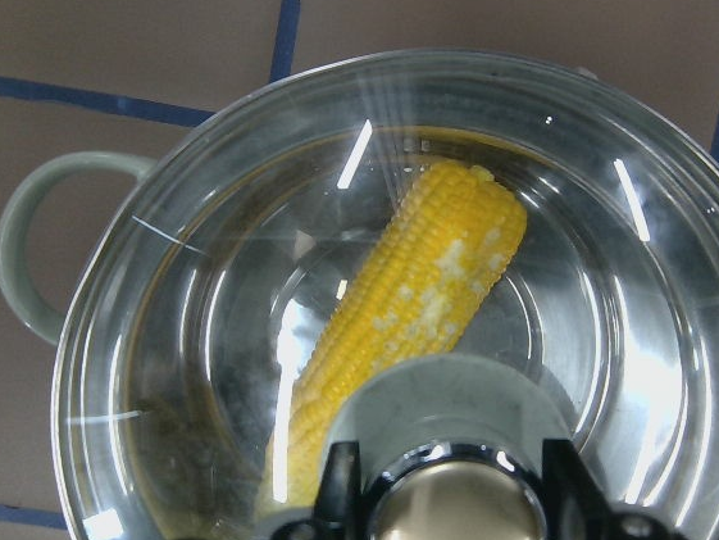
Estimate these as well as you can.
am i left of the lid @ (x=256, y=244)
No

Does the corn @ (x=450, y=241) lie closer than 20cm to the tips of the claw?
Yes

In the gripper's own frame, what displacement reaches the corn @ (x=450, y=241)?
Shift 0.005m to the right, 0.056m up and 0.078m forward.

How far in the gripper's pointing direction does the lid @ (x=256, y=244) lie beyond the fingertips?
Close to 0.119m.

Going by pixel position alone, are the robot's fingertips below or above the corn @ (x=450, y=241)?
The robot's fingertips appear below the corn @ (x=450, y=241) in the image.

